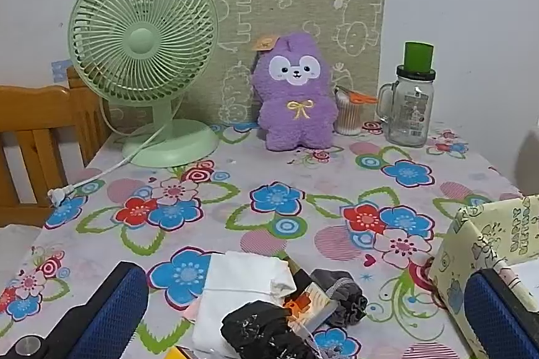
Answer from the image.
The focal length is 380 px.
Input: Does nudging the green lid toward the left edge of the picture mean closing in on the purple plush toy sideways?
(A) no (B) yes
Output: B
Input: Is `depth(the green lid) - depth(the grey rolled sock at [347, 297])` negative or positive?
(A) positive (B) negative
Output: A
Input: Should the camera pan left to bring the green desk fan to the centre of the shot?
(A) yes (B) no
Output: A
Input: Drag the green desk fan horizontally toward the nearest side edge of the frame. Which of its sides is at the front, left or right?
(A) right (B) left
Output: B
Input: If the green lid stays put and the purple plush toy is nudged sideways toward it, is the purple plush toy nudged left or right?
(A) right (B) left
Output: A
